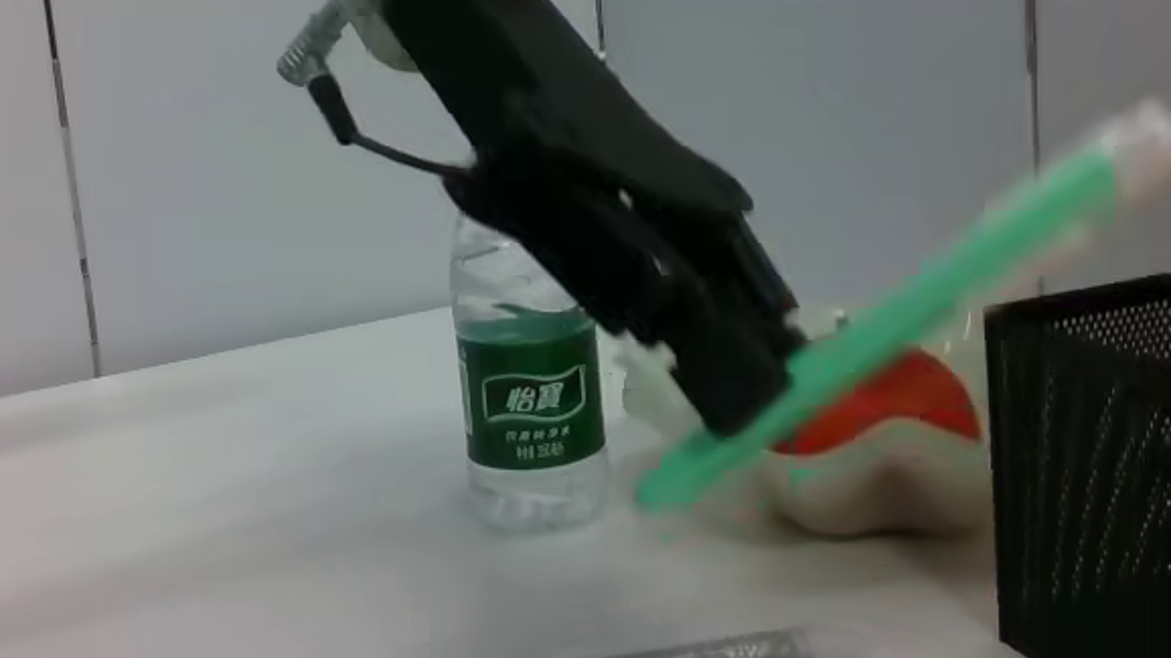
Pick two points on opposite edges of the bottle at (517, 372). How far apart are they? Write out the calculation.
Physical span ≈ 5.7 cm
Endpoints: (461, 378), (598, 364)
Span in pixels = √((598 - 461)² + (378 - 364)²) = 138 px
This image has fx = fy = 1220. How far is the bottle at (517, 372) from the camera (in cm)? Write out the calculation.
Distance from the camera = focal length × physical span / span in pixels = 1220 × 5.7 / 138 = 50.4 cm
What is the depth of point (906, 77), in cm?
72.0
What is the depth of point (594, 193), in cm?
31.8
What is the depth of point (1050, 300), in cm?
38.5
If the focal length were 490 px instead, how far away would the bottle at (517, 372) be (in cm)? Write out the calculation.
Distance from the camera = focal length × physical span / span in pixels = 490 × 5.7 / 138 = 20.2 cm
